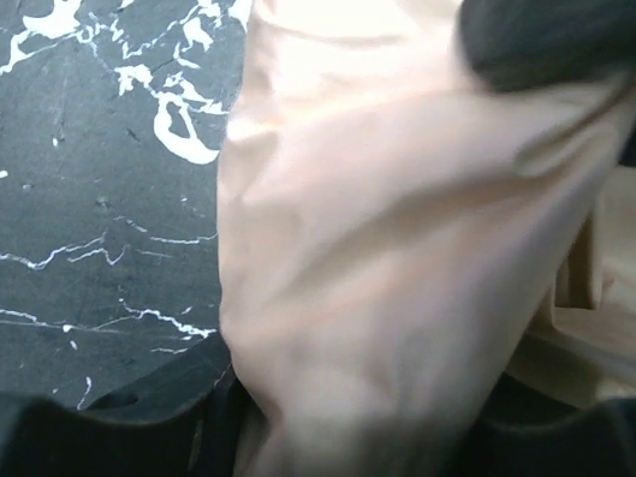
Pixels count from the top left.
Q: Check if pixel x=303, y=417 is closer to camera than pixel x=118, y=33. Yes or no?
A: Yes.
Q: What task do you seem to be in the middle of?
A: I seem to be handling a piece of cloth, perhaps to fold or move it, though one picture doesn't make the goal certain.
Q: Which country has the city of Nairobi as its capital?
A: Kenya
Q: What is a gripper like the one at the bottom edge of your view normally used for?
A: A gripper is normally used for grasping, holding and moving objects.
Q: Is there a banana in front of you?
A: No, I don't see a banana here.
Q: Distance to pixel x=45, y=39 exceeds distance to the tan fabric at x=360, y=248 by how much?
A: 7.8 centimetres.
